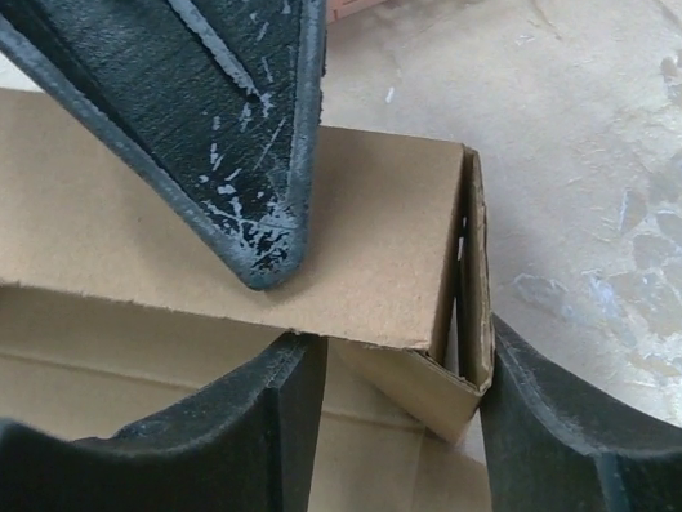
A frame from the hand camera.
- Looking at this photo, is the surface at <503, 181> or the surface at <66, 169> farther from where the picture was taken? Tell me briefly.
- The surface at <503, 181> is the more distant one.
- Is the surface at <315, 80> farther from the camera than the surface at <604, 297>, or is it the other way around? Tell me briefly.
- The surface at <604, 297>, I'd say.
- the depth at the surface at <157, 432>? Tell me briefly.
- Close to 0.074 m.
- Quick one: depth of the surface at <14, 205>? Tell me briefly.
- Maybe 0.128 m.
